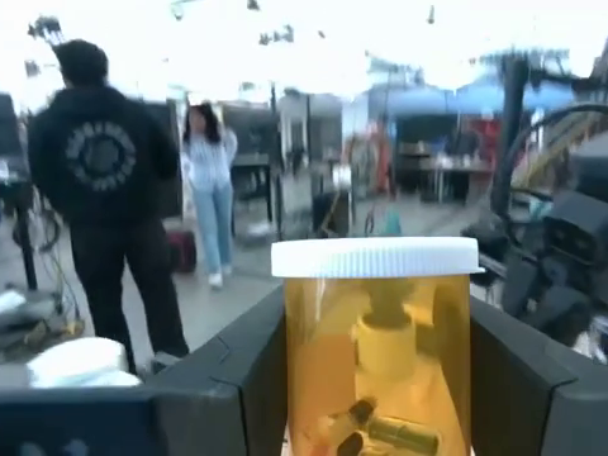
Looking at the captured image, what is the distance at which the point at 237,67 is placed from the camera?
4.522 m

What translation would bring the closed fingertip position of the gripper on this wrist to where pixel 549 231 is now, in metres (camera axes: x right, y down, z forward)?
(0.185, -0.018, 0.216)

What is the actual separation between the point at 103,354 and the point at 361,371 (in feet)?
0.657

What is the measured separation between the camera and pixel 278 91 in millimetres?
4607

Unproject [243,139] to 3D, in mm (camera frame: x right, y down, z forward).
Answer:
(-637, -943, 4462)

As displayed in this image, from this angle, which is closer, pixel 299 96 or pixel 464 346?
pixel 464 346

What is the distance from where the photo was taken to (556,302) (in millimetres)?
311

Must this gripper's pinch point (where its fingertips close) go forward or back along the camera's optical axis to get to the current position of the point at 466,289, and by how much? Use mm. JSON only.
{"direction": "back", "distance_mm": 23}

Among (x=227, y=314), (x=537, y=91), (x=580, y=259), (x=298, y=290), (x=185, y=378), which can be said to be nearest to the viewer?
(x=185, y=378)

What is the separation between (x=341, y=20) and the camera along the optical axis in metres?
4.529

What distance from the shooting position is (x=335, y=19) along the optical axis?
4.530 meters

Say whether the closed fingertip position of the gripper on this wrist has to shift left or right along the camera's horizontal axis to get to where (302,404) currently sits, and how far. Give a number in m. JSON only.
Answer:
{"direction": "left", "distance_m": 0.018}

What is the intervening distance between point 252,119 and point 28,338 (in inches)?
112.40

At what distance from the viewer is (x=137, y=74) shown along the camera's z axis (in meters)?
4.196

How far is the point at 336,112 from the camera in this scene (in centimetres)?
477.0

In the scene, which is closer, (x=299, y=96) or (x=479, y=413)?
(x=479, y=413)

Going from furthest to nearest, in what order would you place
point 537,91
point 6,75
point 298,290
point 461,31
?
point 461,31 > point 6,75 > point 537,91 > point 298,290

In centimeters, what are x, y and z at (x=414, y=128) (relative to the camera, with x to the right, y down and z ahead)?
(129.7, -116.0, 471.9)

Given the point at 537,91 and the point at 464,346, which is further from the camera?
the point at 537,91

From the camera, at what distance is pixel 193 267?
3691 mm

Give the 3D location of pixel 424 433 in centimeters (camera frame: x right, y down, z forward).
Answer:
(2.4, 4.1, 7.9)

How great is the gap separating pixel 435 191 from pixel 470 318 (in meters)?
5.035

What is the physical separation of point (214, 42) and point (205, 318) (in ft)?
9.970

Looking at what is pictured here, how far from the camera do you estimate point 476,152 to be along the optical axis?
460.9cm

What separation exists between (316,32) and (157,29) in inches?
64.61

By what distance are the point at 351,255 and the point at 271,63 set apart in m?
4.874

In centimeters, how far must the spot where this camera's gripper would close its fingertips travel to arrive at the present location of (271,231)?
449.0
